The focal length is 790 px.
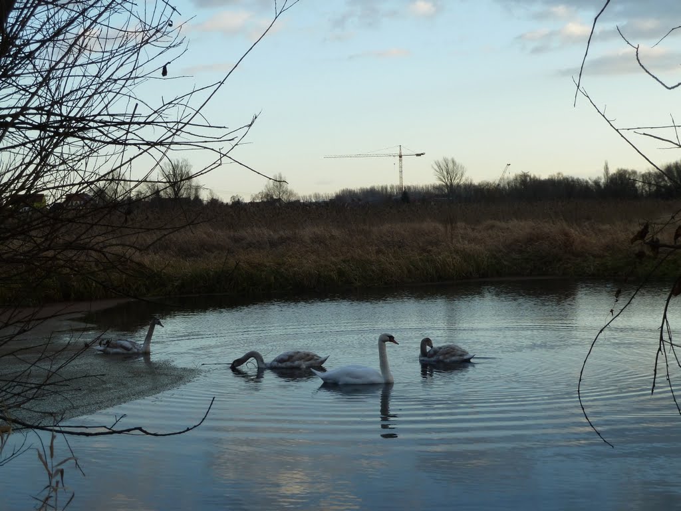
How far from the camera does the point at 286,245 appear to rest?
1043 inches

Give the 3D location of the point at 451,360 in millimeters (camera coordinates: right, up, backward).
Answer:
(1563, -1488, -11133)

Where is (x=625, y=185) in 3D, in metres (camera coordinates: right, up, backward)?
(15.96, 3.89, -44.19)

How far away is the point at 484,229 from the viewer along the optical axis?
28953 mm

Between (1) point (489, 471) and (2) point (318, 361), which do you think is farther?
(2) point (318, 361)

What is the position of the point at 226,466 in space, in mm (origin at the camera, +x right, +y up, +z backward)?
(-978, -1810, -6762)

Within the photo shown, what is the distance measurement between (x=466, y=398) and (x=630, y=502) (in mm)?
3578

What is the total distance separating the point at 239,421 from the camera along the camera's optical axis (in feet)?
27.2

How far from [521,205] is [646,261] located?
58.7ft

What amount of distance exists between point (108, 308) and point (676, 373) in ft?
45.5

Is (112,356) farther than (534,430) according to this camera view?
Yes

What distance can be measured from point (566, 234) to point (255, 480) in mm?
20643

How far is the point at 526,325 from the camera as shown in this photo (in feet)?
47.0

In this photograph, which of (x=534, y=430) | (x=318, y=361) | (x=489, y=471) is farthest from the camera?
(x=318, y=361)

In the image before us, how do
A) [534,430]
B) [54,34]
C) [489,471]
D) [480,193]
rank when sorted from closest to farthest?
[54,34] < [489,471] < [534,430] < [480,193]

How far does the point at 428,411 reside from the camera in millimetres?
8609

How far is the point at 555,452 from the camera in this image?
6.93 meters

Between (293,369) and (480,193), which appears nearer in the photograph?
(293,369)

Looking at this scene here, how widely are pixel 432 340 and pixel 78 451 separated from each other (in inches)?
277

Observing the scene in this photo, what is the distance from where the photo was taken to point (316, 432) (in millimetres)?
7801

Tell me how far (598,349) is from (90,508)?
8239mm

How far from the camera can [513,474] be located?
634 centimetres

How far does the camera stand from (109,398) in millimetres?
9508
